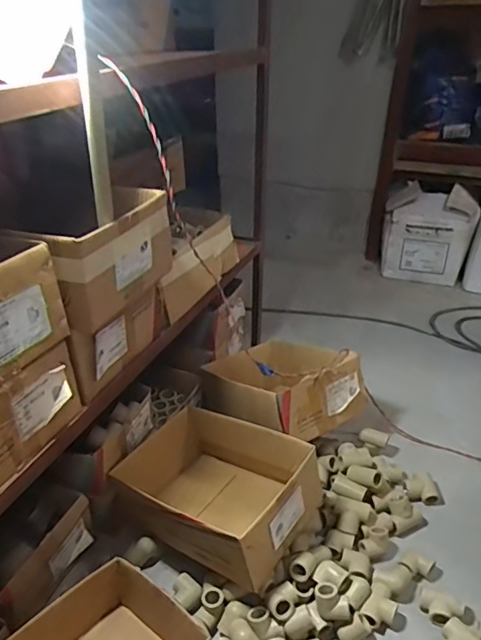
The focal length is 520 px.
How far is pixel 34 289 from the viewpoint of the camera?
1.931 feet

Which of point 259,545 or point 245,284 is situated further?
point 245,284

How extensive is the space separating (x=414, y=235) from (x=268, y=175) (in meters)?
0.580

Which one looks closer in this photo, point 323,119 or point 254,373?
point 254,373

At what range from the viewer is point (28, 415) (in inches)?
24.06

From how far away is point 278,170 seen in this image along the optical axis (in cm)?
198.5

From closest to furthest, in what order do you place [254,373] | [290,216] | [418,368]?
[254,373] < [418,368] < [290,216]

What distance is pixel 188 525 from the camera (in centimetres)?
77.4

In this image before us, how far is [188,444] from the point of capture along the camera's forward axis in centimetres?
101.4

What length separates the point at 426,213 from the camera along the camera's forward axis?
5.557 feet

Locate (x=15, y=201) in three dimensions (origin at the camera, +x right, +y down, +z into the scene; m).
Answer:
(-0.440, -0.229, 1.028)

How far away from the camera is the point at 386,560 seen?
872 millimetres

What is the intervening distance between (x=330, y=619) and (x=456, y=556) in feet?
0.982

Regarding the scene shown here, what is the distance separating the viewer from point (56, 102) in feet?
1.876

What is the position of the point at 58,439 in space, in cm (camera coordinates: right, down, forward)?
(-24.0, 15.7, 66.3)

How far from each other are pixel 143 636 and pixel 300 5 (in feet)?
5.612

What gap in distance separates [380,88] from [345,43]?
17.9cm

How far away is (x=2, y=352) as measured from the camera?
559mm

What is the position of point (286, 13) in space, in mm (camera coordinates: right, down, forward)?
(136, -917, 1660)

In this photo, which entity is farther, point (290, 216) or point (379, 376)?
point (290, 216)

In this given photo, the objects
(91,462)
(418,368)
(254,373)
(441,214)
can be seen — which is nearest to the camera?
(91,462)

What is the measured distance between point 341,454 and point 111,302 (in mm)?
578

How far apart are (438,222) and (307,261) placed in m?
0.549
